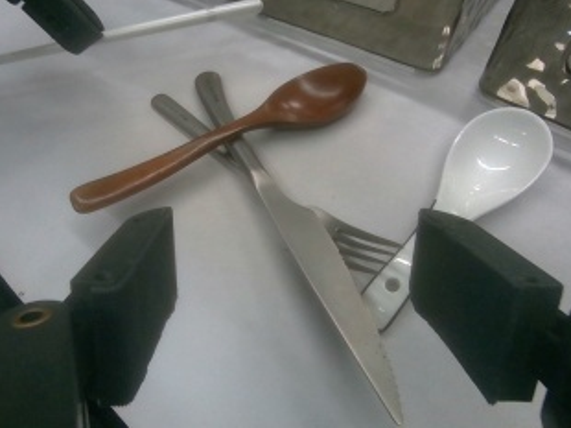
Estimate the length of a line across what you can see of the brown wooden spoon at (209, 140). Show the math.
Actual size ≈ 17.6 cm
Edge pixels: (71, 196), (365, 78)
Size in the image = √((365 - 71)² + (196 - 78)²) = 317 px
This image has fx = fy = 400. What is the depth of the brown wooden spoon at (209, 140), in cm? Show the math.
Depth = focal length · actual size / size in the image = 400 · 17.6 / 317 = 22.2 cm
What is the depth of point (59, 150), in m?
0.257
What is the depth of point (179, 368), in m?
0.174
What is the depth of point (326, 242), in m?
0.180
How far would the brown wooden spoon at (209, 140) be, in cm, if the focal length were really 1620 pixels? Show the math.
Depth = focal length · actual size / size in the image = 1620 · 17.6 / 317 = 89.9 cm
